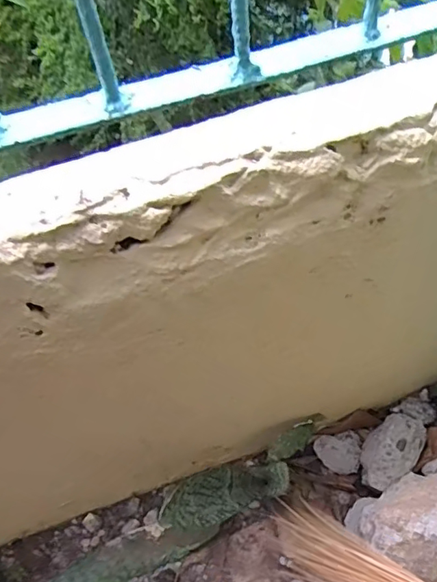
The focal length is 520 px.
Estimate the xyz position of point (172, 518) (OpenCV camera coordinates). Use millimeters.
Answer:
(-67, 328, 721)

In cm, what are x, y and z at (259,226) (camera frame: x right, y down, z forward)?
(4.4, -6.2, 55.6)

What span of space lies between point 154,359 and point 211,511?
12.81 inches

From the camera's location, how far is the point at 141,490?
3.262 ft

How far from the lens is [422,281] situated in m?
0.71

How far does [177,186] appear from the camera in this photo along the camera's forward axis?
51.6 centimetres

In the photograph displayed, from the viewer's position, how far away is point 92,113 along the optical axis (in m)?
0.43

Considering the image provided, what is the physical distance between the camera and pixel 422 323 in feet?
2.73

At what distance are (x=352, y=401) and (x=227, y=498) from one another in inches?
12.73

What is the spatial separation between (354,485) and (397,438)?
145mm

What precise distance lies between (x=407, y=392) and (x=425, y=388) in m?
0.04

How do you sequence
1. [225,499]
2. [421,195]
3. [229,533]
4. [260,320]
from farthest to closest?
1. [229,533]
2. [225,499]
3. [260,320]
4. [421,195]

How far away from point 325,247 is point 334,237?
0.01 meters

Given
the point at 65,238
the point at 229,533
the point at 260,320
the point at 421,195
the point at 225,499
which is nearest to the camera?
the point at 65,238

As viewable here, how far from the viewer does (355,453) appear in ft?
3.45

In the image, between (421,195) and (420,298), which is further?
(420,298)

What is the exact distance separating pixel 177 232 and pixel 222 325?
149 mm

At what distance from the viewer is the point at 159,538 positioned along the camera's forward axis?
97.2cm

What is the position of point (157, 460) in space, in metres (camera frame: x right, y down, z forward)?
(-0.110, 0.309, 0.925)

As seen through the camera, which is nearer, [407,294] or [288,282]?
[288,282]

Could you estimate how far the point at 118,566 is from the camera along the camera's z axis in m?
0.94

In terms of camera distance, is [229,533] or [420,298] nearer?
[420,298]

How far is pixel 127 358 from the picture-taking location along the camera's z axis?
0.64 metres
